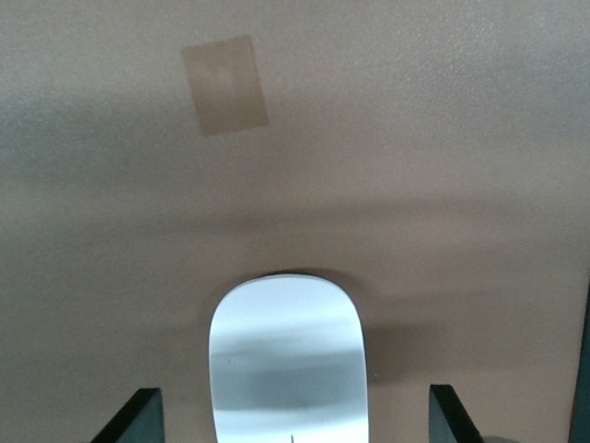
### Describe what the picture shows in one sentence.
A smooth white computer mouse sits on a brownish surface with a tan square patch further up, and dark gripper fingers show at the bottom edge.

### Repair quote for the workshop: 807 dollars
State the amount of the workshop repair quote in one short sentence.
The repair quote is 807 dollars.

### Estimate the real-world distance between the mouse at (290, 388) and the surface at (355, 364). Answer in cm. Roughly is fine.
3 cm

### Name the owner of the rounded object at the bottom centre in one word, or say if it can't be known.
Unknown

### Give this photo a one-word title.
Mouse

